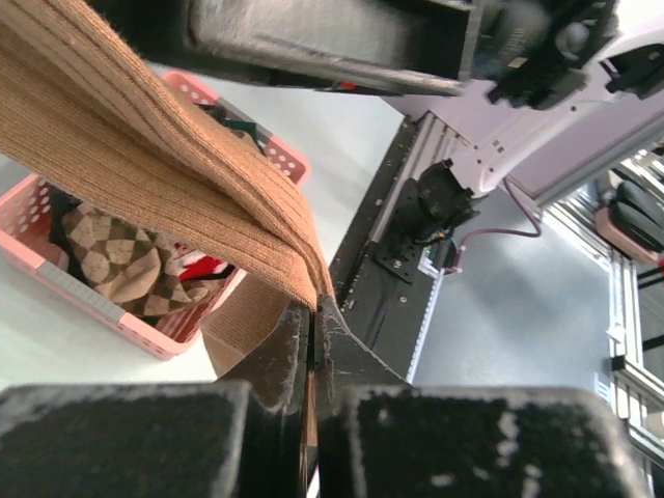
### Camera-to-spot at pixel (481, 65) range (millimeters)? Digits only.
219

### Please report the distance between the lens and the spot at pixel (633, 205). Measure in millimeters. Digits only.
1018

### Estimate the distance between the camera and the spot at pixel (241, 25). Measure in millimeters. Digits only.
97

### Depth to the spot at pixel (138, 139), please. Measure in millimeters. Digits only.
106

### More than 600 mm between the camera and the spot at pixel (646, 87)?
No

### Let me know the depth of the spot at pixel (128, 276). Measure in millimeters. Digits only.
405

